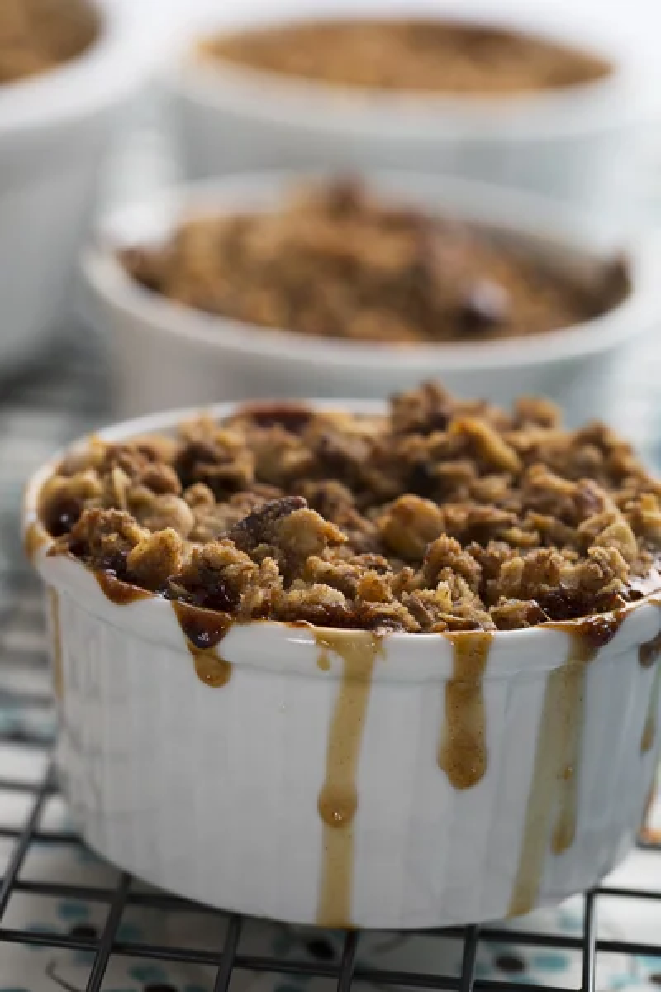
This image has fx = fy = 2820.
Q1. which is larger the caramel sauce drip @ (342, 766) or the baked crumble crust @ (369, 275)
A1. baked crumble crust

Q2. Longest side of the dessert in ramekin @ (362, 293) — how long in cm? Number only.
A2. 9.6

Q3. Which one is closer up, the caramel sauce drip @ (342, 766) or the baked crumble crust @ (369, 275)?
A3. caramel sauce drip

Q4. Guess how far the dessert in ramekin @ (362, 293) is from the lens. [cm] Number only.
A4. 47.9

